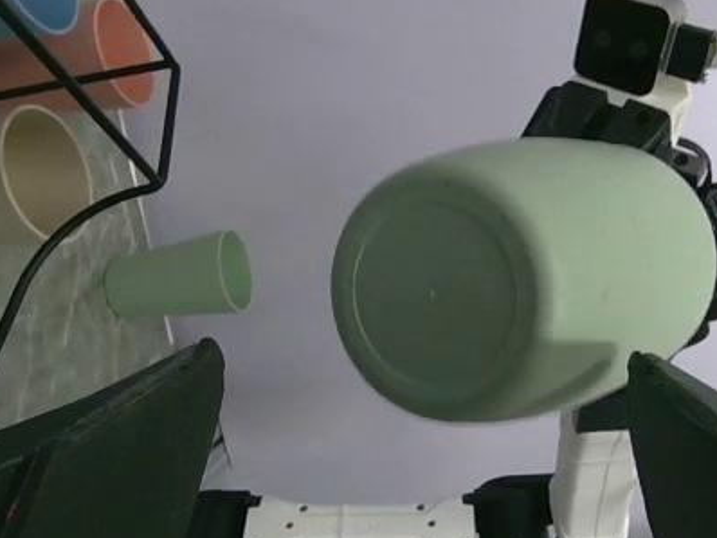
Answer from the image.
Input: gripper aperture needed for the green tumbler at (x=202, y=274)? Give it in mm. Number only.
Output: 70
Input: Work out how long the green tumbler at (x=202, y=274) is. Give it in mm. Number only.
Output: 143
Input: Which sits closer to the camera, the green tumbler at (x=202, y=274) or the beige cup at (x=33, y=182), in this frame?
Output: beige cup
